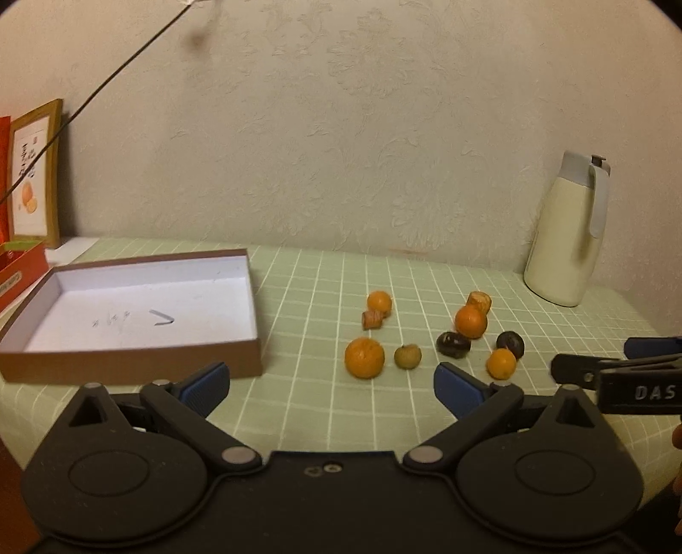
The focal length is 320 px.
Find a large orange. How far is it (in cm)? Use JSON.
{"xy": [363, 356], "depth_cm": 29.4}
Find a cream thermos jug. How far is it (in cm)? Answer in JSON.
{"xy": [569, 233], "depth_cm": 41.7}
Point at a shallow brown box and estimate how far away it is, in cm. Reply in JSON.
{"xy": [133, 320], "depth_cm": 33.9}
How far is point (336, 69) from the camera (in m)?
0.440
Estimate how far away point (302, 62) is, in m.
0.435
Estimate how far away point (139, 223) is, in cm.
57.9
